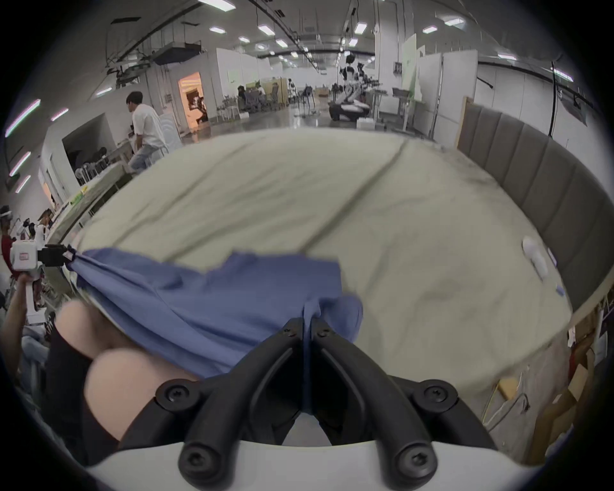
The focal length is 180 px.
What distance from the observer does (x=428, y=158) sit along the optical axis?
59.1cm

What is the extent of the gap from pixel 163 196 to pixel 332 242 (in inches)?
21.57

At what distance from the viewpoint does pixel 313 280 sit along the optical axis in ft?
0.568

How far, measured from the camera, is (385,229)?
1.010 feet

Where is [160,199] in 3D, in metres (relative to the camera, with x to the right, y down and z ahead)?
(-0.461, -0.146, 0.440)

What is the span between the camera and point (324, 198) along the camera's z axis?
0.373 meters

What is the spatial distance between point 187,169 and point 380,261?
75.3 cm

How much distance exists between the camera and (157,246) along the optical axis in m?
0.294

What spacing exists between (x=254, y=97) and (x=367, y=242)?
7.247 m

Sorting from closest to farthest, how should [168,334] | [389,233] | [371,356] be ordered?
[168,334]
[371,356]
[389,233]

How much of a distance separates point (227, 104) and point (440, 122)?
21.673 feet

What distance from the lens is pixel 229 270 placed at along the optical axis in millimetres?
188

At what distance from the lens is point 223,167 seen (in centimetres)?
55.0

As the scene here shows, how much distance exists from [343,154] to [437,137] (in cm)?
311.9

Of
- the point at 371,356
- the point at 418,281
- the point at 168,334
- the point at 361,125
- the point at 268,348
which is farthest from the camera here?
the point at 361,125

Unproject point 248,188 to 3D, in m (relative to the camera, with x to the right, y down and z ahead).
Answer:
(-0.144, -0.142, 0.421)

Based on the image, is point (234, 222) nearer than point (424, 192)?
Yes

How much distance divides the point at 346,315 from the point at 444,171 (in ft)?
2.262

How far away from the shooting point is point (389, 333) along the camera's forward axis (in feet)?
0.609

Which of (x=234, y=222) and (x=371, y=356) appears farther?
(x=234, y=222)

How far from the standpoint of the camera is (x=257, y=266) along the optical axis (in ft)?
0.624

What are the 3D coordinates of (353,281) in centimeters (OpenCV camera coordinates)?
(6.3, 4.8, 24.0)

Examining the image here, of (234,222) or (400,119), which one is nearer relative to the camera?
(234,222)
